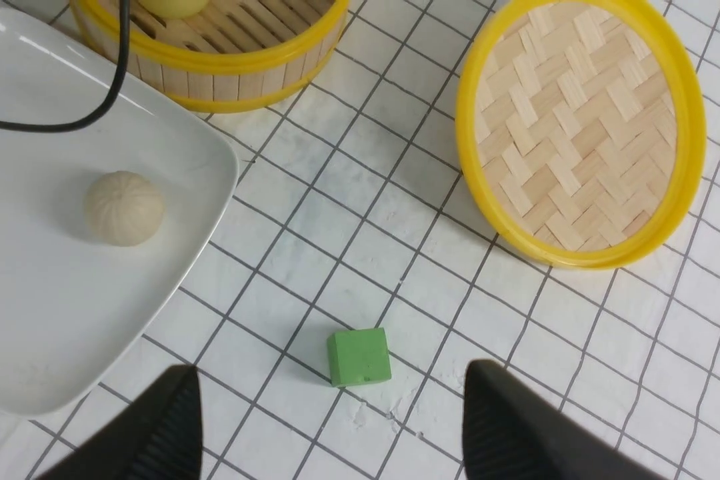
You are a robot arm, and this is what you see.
Please work out how wide the green cube is. I need it in mm.
Answer: around 40 mm
What's the range from the camera to the plate near (13, 304), in mm?
Answer: around 404 mm
